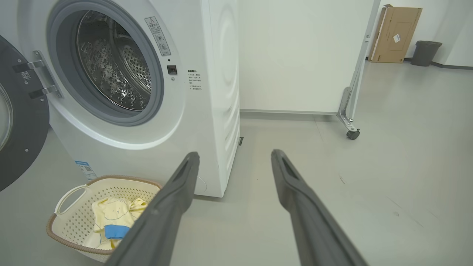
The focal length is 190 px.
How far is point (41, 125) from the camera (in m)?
0.502
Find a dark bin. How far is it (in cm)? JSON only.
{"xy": [427, 53], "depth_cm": 224.4}
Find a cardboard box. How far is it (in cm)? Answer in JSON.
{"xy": [397, 35], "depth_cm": 224.6}
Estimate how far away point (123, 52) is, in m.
0.728
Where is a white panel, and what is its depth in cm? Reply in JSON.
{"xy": [295, 55], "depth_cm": 94.9}
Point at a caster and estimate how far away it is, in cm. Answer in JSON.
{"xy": [353, 134], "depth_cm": 94.8}
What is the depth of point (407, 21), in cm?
215.1
